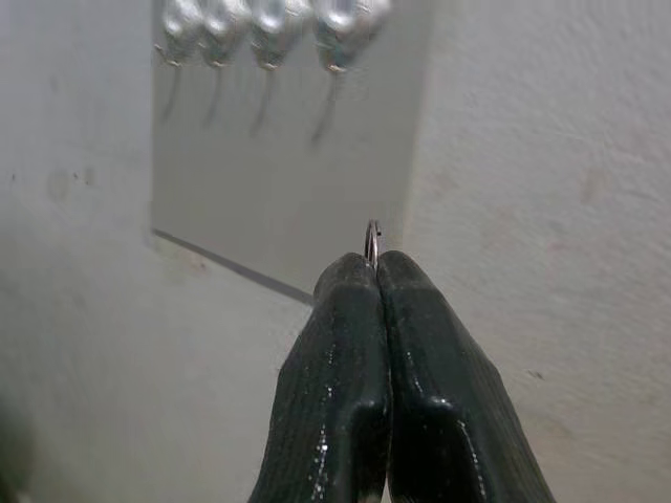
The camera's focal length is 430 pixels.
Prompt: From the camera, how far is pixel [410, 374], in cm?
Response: Roughly 6.2 centimeters.

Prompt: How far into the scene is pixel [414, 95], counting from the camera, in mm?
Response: 255 millimeters, roughly.

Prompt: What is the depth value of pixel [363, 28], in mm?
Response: Around 262 millimeters.

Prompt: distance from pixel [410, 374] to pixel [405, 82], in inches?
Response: Around 9.1 inches.

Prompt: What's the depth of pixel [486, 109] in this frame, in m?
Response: Roughly 0.233 meters from the viewpoint.

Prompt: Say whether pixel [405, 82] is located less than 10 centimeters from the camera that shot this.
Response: no

